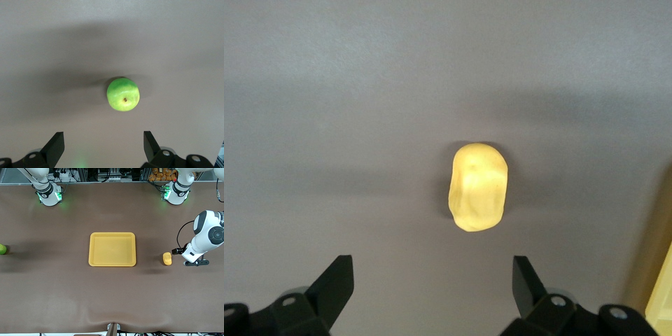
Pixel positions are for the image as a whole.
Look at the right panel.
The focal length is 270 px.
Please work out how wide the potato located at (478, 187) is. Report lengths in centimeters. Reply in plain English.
The width of the potato located at (478, 187) is 5.4 cm.
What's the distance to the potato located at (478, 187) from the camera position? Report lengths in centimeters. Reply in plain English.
Looking through the camera, the potato located at (478, 187) is about 24.8 cm away.
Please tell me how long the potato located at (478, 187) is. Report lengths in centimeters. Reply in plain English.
The span of the potato located at (478, 187) along its longest direction is 8.7 cm.
